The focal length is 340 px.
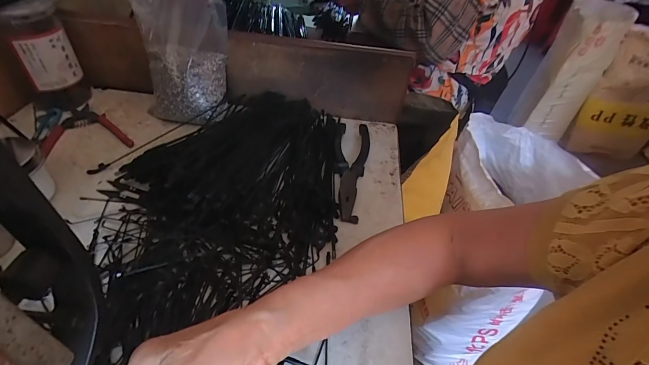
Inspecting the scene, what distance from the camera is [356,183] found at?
0.46 m

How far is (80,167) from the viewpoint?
454mm

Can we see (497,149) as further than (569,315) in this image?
Yes

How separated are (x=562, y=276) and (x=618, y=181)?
0.234 feet

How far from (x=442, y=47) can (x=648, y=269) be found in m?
0.64

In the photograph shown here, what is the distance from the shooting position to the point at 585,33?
1.40m

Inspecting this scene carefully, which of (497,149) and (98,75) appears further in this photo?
(497,149)

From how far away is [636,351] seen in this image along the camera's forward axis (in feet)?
0.54

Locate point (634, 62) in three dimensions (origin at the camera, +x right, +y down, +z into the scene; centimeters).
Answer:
(139.8, -54.1, 153.5)

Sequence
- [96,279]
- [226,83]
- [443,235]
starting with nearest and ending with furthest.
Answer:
[96,279] → [443,235] → [226,83]

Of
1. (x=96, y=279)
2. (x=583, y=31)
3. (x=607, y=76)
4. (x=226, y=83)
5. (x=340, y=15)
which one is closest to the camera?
(x=96, y=279)

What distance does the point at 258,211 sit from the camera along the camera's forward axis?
408 mm

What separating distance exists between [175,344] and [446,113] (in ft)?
2.01

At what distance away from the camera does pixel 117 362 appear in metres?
0.29

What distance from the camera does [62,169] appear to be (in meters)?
0.45

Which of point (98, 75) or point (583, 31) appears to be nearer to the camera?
point (98, 75)

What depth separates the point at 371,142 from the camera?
53.0cm

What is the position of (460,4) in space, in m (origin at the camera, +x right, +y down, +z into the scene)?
(0.270, -0.351, 0.674)

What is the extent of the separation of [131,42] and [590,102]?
191.2 centimetres

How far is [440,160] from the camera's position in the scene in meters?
0.62

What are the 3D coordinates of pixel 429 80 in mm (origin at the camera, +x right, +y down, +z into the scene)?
(273, -268, 890)

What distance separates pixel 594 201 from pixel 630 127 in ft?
6.77

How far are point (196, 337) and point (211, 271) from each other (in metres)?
0.15
